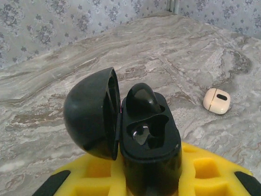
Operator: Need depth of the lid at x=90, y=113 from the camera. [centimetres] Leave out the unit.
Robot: 5.5
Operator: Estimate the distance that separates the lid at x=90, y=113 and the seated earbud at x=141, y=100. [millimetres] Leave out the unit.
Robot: 25
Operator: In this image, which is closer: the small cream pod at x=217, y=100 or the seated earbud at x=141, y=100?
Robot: seated earbud
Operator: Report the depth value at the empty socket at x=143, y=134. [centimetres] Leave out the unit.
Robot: 7.1
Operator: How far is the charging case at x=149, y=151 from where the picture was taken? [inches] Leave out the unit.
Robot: 2.2
